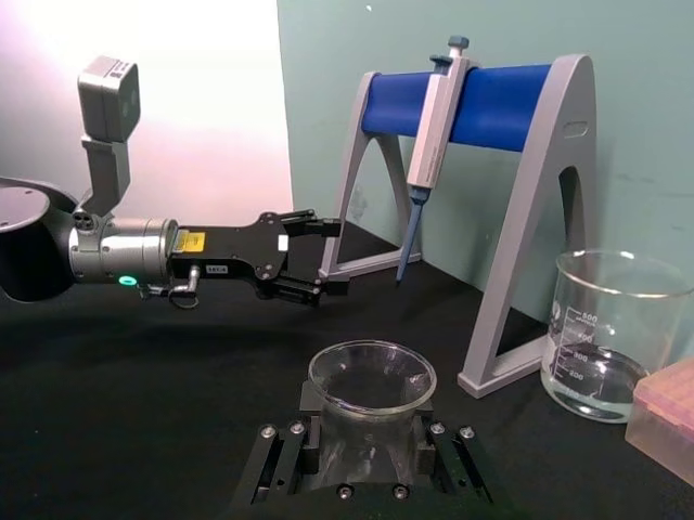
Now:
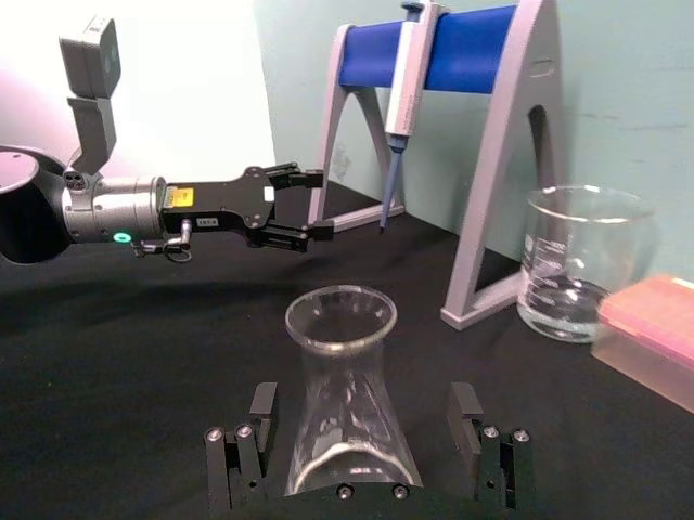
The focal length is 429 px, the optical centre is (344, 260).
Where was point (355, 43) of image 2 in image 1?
[379, 91]
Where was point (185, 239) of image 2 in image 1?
[192, 287]
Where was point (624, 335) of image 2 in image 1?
[662, 422]
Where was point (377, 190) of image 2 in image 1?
[394, 234]
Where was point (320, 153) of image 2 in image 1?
[338, 197]
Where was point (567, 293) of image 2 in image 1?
[597, 364]
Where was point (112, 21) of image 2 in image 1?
[134, 66]
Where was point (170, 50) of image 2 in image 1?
[197, 86]
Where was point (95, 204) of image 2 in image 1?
[103, 245]
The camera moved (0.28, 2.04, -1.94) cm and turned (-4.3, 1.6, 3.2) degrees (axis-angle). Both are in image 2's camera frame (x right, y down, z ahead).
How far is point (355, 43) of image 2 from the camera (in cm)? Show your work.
In image 1: (379, 91)
Lens distortion: small
Without the rotation = (379, 91) rotated by (4.3, -1.6, -3.2) degrees = (357, 51)
Disparity in y = 51 - 43 = 8 px, too small to triangulate
Estimated depth ≈ 51.4 cm
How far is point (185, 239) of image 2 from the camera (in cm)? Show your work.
In image 1: (192, 287)
Lens distortion: small
Without the rotation = (192, 287) rotated by (4.3, -1.6, -3.2) degrees = (180, 264)
Disparity in y = 264 - 239 = 25 px
Pixels from centre = 264 - 260 = 4 px
Depth = (focal length * move down - pixels from centre * move ahead) / disparity = (429 * 2.04 - 4 * (-1.94)) / 25 = (875.16 - (-7.76)) / 25 = 882.92 / 25 = 35.3 cm
